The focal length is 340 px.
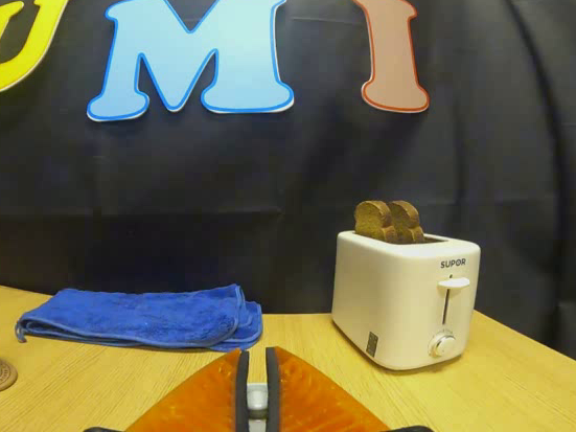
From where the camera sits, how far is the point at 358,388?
31.5 cm

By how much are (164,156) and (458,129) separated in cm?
54.6

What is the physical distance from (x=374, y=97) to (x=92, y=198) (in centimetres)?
52.6

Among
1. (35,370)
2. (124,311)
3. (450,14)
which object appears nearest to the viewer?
(35,370)

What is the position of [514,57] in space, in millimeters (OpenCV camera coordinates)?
(498, -371, 512)

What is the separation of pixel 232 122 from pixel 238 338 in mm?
369

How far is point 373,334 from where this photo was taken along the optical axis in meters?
0.363

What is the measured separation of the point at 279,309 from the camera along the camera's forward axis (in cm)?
55.7

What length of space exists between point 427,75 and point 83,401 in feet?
2.543

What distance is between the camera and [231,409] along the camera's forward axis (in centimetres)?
9.0

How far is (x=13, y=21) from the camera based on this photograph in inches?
16.16

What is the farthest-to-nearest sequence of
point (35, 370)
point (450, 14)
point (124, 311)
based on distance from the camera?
point (450, 14)
point (124, 311)
point (35, 370)

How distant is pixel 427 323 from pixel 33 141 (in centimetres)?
67.8

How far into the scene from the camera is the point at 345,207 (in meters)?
0.551

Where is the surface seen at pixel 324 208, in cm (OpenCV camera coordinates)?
(6.0, -1.3, 54.6)

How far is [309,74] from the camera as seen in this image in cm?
52.2

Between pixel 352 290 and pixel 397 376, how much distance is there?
0.147 m

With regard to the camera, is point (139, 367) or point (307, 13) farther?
point (307, 13)

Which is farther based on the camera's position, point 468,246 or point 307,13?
point 307,13

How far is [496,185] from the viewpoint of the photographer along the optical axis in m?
0.552

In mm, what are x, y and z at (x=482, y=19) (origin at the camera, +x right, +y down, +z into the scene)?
(463, -495, 538)

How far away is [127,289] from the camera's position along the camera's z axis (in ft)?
1.714

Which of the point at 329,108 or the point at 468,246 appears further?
the point at 329,108
